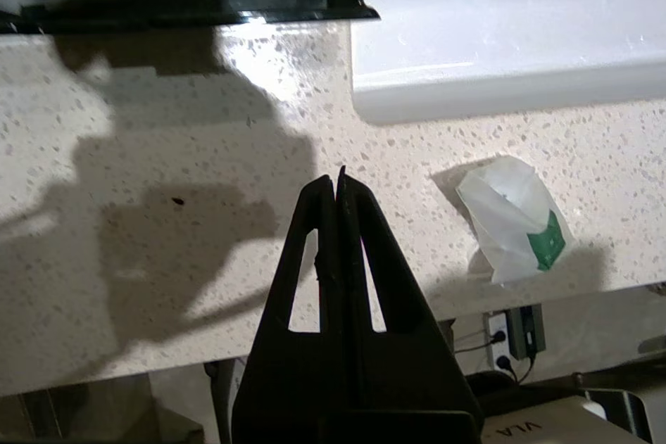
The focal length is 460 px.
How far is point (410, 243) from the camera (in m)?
0.272
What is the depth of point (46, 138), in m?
0.220
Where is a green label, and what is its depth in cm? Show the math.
Position in the image: (548, 242)
Edge pixels: (530, 246), (563, 236)
Size in pixels = sqrt((563 - 530)^2 + (246 - 236)^2) = 34 px
True size: about 1.9 cm
Depth = focal length * true size / size in pixels = 460 * 1.9 / 34 = 25.7 cm
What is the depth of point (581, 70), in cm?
39.0
